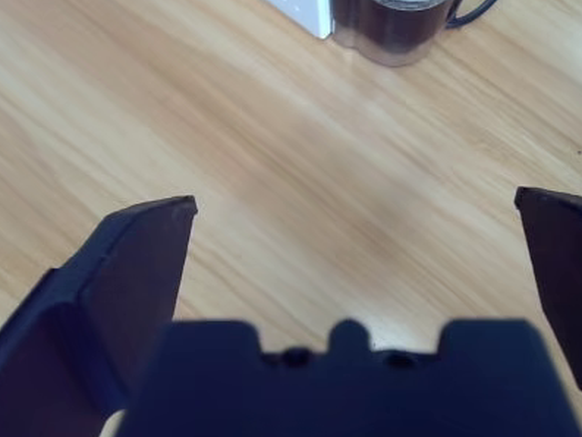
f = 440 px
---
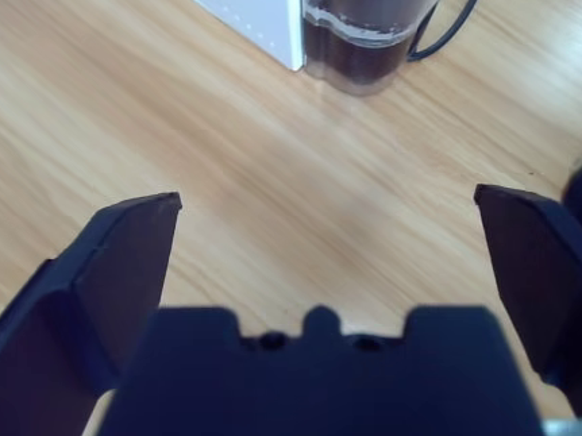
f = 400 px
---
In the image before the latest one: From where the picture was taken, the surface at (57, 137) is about 0.329 meters away.
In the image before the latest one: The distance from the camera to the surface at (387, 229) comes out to 0.297 meters.
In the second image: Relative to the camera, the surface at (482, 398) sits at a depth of 0.047 meters.
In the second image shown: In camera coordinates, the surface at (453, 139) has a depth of 0.312 meters.
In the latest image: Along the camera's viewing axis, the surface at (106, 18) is 0.342 meters out.
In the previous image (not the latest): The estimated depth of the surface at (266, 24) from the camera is 0.330 meters.
